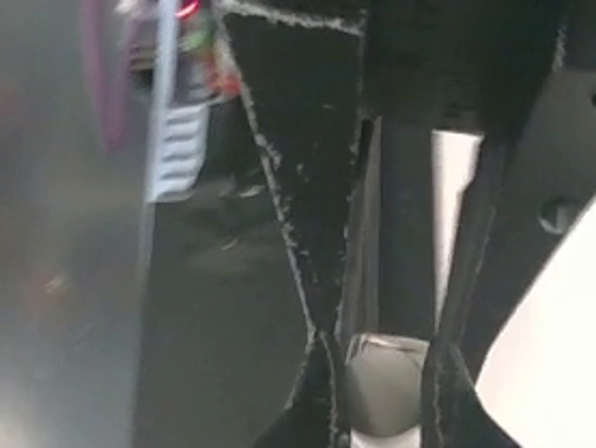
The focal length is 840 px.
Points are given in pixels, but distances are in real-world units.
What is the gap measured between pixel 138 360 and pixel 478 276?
1.088 feet

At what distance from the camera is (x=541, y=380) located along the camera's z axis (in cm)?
41.5

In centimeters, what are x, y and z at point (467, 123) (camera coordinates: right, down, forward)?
(3.8, -2.2, 18.7)

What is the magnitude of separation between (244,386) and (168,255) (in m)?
0.09

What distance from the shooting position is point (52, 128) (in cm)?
52.6

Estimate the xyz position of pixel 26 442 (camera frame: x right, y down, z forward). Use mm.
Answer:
(-146, 119, 468)

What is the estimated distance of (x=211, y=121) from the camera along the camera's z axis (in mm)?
501

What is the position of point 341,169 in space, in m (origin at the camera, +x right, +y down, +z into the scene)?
(0.008, -0.010, 0.151)

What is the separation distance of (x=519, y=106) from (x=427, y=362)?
1.77 inches

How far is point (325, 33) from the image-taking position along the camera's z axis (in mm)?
121

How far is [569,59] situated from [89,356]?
1.315ft

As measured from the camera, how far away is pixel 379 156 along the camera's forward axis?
0.48m

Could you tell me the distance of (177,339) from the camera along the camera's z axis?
463 mm

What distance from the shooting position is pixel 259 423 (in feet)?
1.44

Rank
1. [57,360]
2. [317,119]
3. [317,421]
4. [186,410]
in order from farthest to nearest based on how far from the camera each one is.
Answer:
[57,360], [186,410], [317,119], [317,421]

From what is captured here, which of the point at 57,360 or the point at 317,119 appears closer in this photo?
the point at 317,119

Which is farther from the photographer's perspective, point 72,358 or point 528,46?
point 72,358

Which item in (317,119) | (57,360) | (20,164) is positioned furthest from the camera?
(20,164)

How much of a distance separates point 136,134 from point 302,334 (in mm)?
160

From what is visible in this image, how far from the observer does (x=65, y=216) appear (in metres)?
0.51

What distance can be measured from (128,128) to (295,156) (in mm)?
379

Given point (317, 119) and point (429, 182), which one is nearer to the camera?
point (317, 119)

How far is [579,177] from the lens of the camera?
141mm
